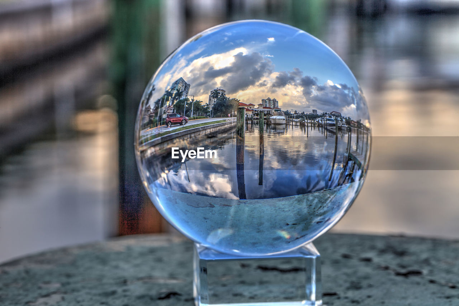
**Question:** Determine whether the crystal ball at [252, 137] is wider than 4 cm.
**Answer:** Yes

